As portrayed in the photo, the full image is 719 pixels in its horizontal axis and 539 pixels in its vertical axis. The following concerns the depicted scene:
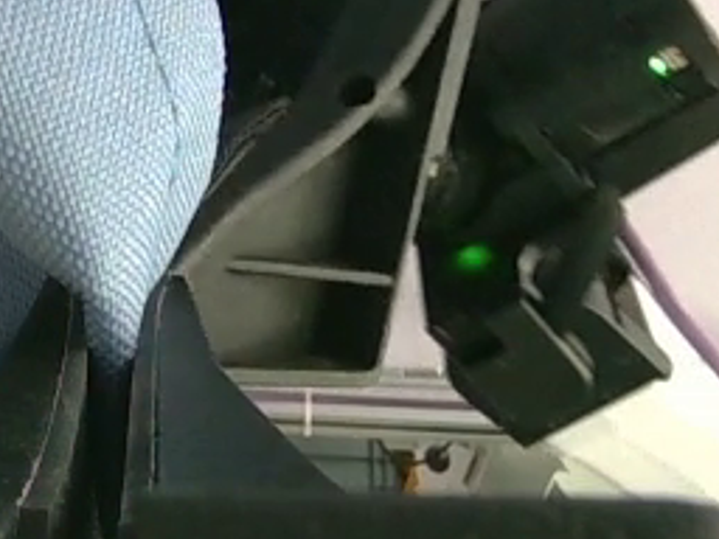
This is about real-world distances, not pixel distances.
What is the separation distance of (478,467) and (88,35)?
764 mm

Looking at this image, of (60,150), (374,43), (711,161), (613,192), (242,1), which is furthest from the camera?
(711,161)

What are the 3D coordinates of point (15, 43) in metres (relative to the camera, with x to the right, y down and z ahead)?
(-0.036, -0.024, 0.112)

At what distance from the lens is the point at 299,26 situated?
0.852ft

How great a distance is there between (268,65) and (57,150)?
0.150 m

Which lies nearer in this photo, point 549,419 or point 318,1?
point 318,1

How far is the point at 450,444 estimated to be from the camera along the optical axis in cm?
87.6

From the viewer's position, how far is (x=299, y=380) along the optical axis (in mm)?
247

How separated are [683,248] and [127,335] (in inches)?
28.48

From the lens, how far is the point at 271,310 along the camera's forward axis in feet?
0.771

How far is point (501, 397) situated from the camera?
367 mm

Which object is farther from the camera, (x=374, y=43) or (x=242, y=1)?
(x=242, y=1)

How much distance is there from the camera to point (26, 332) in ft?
0.378

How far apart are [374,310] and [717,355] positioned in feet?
0.756

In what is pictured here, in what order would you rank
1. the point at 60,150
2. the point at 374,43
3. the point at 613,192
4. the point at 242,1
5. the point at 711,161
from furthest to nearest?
the point at 711,161, the point at 613,192, the point at 242,1, the point at 374,43, the point at 60,150

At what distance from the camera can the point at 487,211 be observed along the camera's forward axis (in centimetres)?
35.7

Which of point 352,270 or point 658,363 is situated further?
point 658,363

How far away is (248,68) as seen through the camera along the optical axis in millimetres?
265

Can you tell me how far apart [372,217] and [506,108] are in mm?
92

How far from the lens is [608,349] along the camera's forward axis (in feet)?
1.222

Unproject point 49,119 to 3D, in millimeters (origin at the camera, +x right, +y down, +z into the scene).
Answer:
(-34, -16, 116)

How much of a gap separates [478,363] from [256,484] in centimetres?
28.3

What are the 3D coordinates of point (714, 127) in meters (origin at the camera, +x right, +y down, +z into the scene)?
(0.101, -0.042, 0.335)
